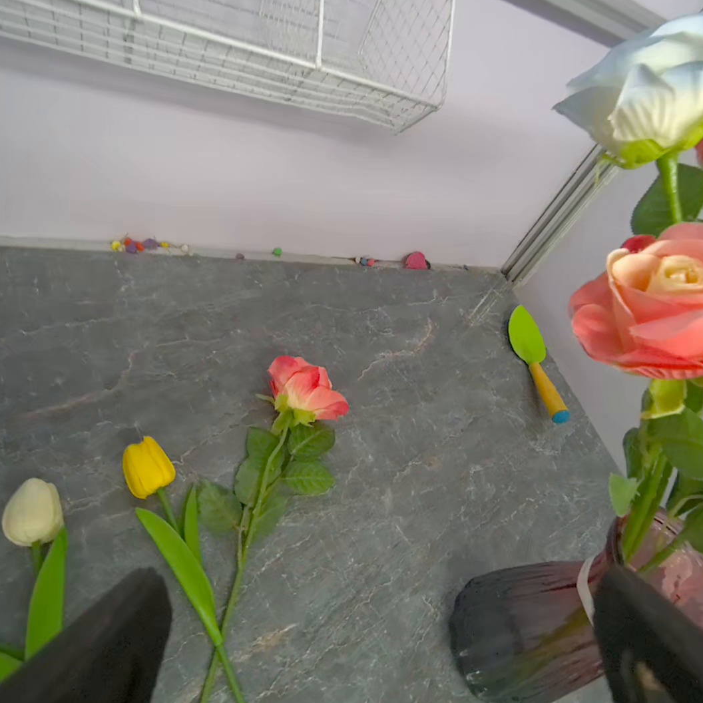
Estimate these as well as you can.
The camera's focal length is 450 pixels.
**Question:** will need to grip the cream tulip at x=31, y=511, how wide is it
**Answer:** 4.2 centimetres

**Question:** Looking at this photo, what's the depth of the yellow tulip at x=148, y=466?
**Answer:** 36.9 centimetres

